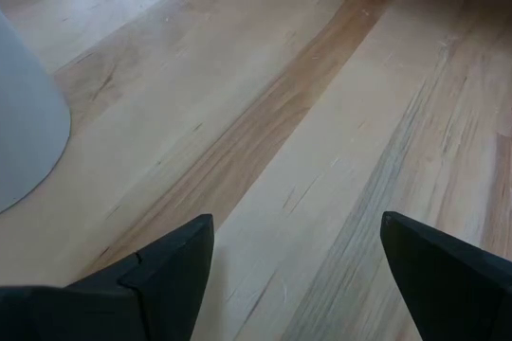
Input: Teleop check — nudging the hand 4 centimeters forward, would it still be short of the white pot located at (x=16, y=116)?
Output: No.
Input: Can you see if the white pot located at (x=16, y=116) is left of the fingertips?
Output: Yes.
